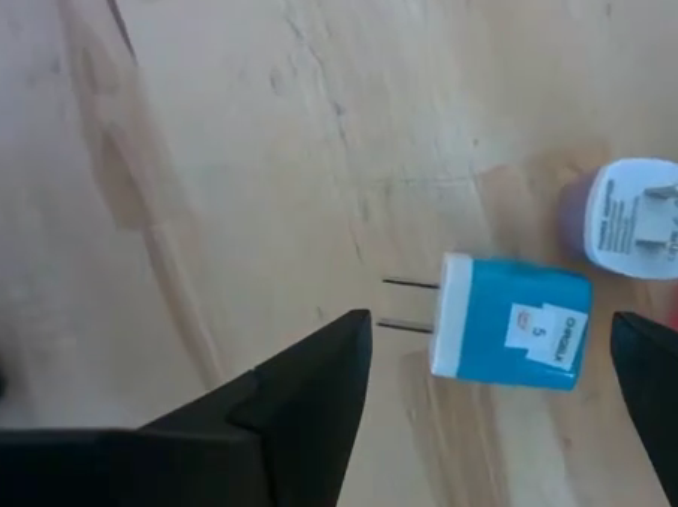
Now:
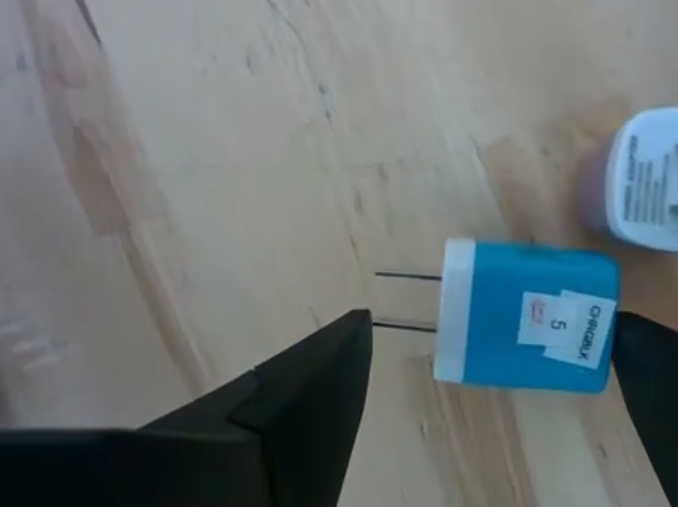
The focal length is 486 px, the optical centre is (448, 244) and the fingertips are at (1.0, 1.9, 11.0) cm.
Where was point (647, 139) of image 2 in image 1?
[621, 184]
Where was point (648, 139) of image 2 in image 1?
[622, 184]
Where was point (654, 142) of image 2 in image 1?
[627, 186]
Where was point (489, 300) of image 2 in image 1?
[482, 308]
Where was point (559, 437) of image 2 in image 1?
[530, 428]
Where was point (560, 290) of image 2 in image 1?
[542, 303]
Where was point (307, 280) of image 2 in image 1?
[316, 281]
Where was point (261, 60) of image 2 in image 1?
[284, 80]
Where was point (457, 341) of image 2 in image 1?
[453, 343]
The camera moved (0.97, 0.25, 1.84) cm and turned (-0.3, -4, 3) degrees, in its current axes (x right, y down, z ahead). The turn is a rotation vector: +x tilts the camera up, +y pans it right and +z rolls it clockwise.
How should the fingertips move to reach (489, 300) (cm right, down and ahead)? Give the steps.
In image 1: (482, 308)
Lens distortion: small
Corrected for the turn = (482, 308) rotated by (0.3, 4, -3) degrees = (520, 303)
Parallax in x = 520 - 489 = 31 px
Pixels from centre = 520 - 448 = 72 px
Depth = (focal length * move right - pixels from centre * move ahead) / parallax = (486 * 0.97 - 72 * 1.84) / 31 = (471.42 - 132.48) / 31 = 338.94 / 31 = 10.9 cm
Right of the camera = (x - centre x) * depth / focal length = (489 - 448) * 10.9 / 486 = 0.9 cm
Down from the camera = (y - centre y) * depth / focal length = (300 - 244) * 10.9 / 486 = 1.3 cm
From the fingertips = (right, down, depth) - fingertips = (0.9, 1.3, 10.9) - (1.0, 1.9, 11.0) = (-0.1, -0.6, -0.1) cm
Between the fingers? yes
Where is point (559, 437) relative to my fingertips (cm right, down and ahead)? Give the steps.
In image 1: (530, 428)
Lens distortion: small
Corrected for the turn = (530, 428) rotated by (0.3, 4, -3) degrees = (575, 422)
Parallax in x = 575 - 559 = 16 px
Pixels from centre = 575 - 448 = 127 px
Depth = (focal length * move right - pixels from centre * move ahead) / parallax = (486 * 0.97 - 127 * 1.84) / 16 = (471.42 - 233.68) / 16 = 237.74 / 16 = 14.9 cm
Right of the camera = (x - centre x) * depth / focal length = (559 - 448) * 14.9 / 486 = 3.4 cm
Down from the camera = (y - centre y) * depth / focal length = (437 - 244) * 14.9 / 486 = 5.9 cm
From the fingertips = (right, down, depth) - fingertips = (3.4, 5.9, 14.9) - (1.0, 1.9, 11.0) = (2.4, 4.0, 3.9) cm
Between the fingers? no
